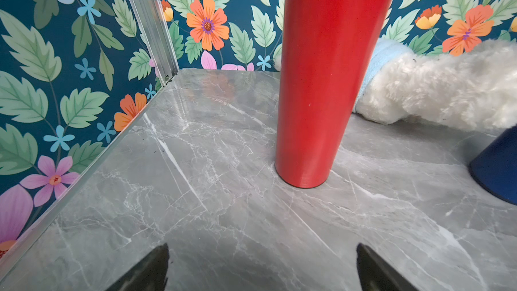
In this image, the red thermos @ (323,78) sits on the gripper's right.
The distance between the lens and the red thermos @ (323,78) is 128 mm.
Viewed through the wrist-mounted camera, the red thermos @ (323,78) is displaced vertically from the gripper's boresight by 68 mm up.
